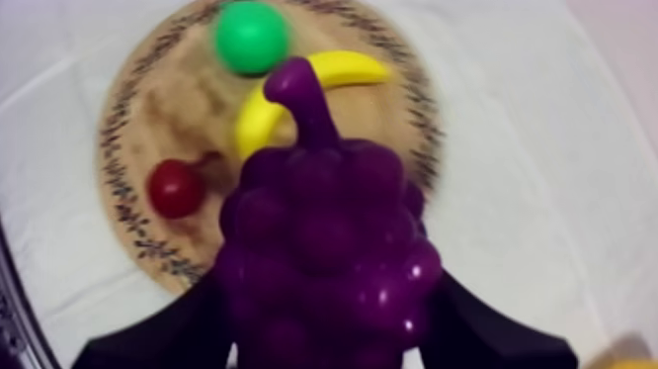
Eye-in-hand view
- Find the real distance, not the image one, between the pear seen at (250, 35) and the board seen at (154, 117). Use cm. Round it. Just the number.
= 11
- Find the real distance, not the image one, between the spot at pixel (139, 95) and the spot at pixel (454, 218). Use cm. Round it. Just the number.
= 30
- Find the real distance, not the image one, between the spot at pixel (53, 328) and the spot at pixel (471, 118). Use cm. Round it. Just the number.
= 44
